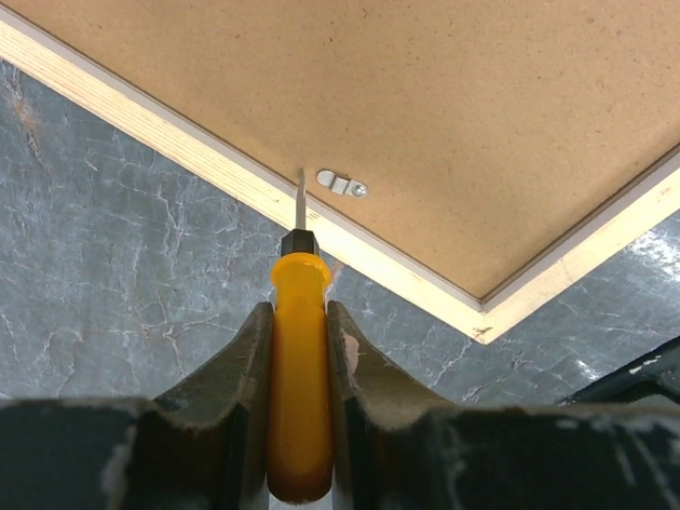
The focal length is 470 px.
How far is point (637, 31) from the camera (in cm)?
15.2
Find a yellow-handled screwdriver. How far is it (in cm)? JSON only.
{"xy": [298, 451], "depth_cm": 9.2}
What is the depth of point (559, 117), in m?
0.17
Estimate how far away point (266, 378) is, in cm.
9.4
